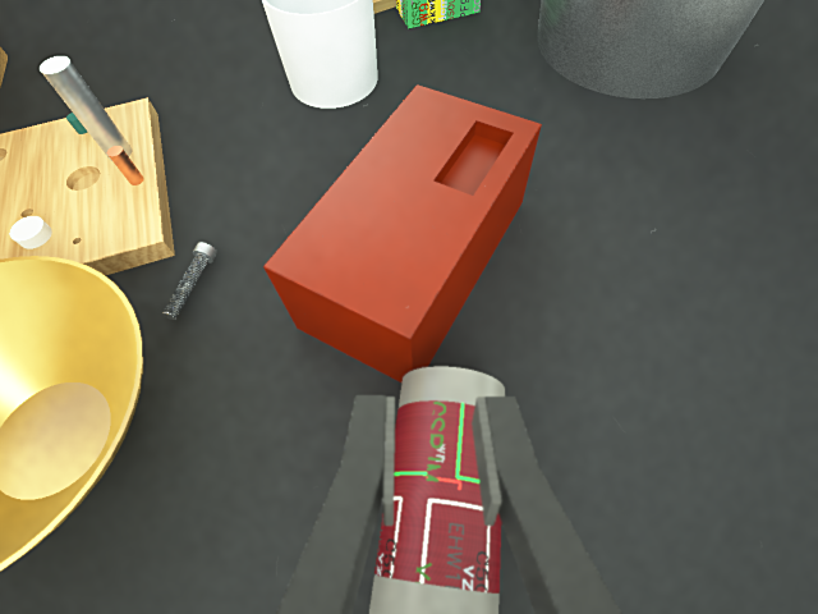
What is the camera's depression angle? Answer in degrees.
60
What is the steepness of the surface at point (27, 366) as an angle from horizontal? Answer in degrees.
48
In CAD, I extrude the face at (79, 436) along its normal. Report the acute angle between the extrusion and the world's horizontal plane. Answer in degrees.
90
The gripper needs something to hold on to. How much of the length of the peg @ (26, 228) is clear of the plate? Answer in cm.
0.8
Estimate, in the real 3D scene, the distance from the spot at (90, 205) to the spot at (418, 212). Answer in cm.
22.0
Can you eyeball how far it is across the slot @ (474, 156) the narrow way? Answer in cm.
2.2
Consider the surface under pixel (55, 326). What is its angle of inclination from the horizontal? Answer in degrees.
50
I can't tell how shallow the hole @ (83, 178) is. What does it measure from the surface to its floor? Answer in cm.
0.7
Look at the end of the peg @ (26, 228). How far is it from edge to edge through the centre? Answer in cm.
1.9
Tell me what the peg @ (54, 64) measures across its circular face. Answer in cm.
1.6
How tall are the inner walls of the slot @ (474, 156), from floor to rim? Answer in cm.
0.9
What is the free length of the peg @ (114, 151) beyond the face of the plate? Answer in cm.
2.4
